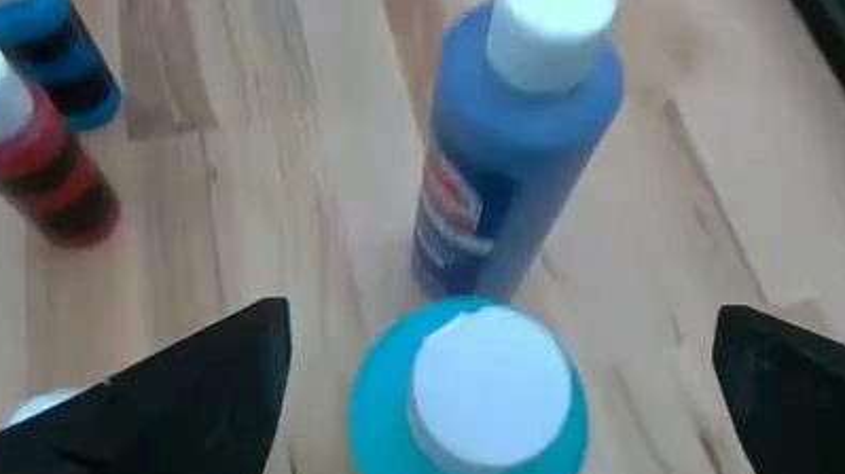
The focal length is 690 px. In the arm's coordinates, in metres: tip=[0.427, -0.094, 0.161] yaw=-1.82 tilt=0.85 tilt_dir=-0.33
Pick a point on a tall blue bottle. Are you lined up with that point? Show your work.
Tall blue bottle: pixel (530, 68)
Spot straight below the gripper: (499, 346)
Gap right in the picture ≈ 0.012 m
Gap up in the picture ≈ 0.071 m
Picture right, in the arm's axes = (cos(yaw), sin(yaw)) = (cos(-1.82), sin(-1.82)) = (-0.247, -0.969)
Picture up, in the arm's axes = (-sin(yaw), cos(yaw)) = (0.969, -0.247)
Move = gap right × picture right + gap up × picture up = 0.012 × (-0.247, -0.969) + 0.071 × (0.969, -0.247) = (0.066, -0.029) m
New position = tip + move = (0.427, -0.094) + (0.066, -0.029) = (0.493, -0.123) m
Distance to move = √(0.066² + (-0.029)²) = 0.072 m
Lined up (within 0.02 m)? 0.072 ≥ 0.02, so no
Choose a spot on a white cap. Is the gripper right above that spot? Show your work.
White cap: pixel (553, 15)
Spot straight below the gripper: (499, 346)
Gap right in the picture ≈ 0.015 m
Gap up in the picture ≈ 0.076 m
Picture right, in the arm's axes = (cos(yaw), sin(yaw)) = (cos(-1.82), sin(-1.82)) = (-0.247, -0.969)
Picture up, in the arm's axes = (-sin(yaw), cos(yaw)) = (0.969, -0.247)
Move = gap right × picture right + gap up × picture up = 0.015 × (-0.247, -0.969) + 0.076 × (0.969, -0.247) = (0.070, -0.033) m
New position = tip + move = (0.427, -0.094) + (0.070, -0.033) = (0.497, -0.127) m
Distance to move = √(0.070² + (-0.033)²) = 0.077 m
Lined up (within 0.02 m)? 0.077 ≥ 0.02, so no
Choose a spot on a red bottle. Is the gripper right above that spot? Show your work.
Red bottle: pixel (7, 134)
Spot straight below the gripper: (499, 346)
Gap right in the picture ≈ -0.143 m
Gap up in the picture ≈ 0.089 m
Picture right, in the arm's axes = (cos(yaw), sin(yaw)) = (cos(-1.82), sin(-1.82)) = (-0.247, -0.969)
Picture up, in the arm's axes = (-sin(yaw), cos(yaw)) = (0.969, -0.247)
Move = gap right × picture right + gap up × picture up = -0.143 × (-0.247, -0.969) + 0.089 × (0.969, -0.247) = (0.122, 0.117) m
New position = tip + move = (0.427, -0.094) + (0.122, 0.117) = (0.549, 0.023) m
Distance to move = √(0.122² + 0.117²) = 0.169 m
Lined up (within 0.02 m)? 0.169 ≥ 0.02, so no
